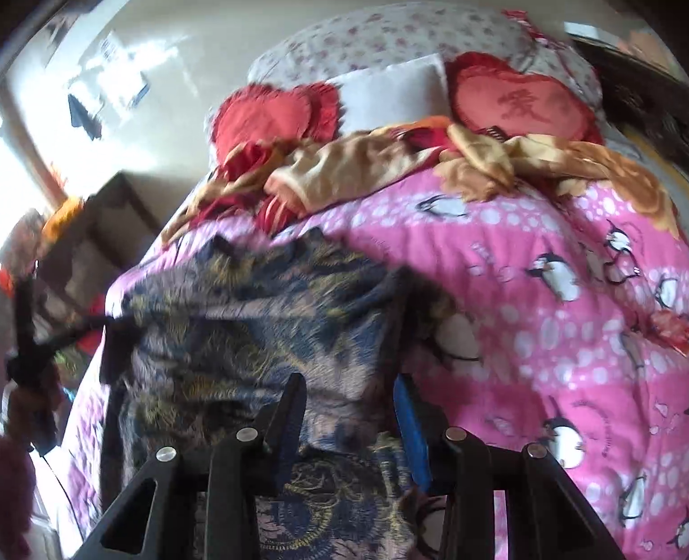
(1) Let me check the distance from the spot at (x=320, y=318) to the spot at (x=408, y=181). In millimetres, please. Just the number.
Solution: 207
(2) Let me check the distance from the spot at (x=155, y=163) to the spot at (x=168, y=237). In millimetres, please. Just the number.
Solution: 1302
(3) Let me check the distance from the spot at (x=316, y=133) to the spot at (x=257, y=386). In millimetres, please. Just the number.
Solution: 582
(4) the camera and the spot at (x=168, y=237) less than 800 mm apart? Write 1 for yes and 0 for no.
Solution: 1
